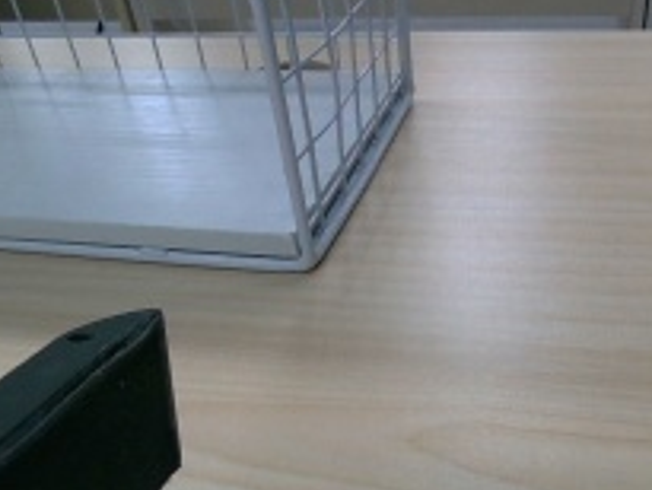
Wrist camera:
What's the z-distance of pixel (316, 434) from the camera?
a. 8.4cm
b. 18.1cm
b
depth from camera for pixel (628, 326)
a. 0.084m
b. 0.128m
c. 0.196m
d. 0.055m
c
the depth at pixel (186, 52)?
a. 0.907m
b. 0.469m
b
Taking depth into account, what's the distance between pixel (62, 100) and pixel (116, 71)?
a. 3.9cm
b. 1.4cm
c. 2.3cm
a
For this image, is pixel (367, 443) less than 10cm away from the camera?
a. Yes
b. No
b
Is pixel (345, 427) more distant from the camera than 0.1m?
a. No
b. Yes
b
